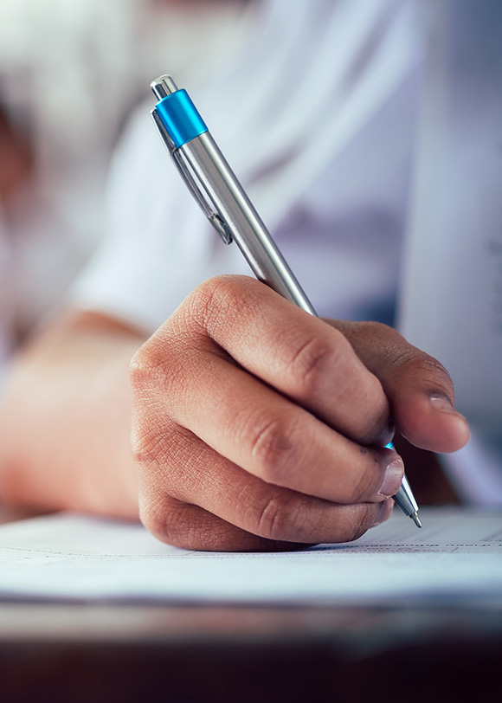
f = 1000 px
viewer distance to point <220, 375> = 23.4 cm
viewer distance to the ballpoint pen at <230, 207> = 25.5 cm
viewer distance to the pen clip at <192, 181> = 26.9 cm
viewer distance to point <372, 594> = 20.1 cm
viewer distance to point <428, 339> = 37.0 cm
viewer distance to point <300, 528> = 24.0 cm
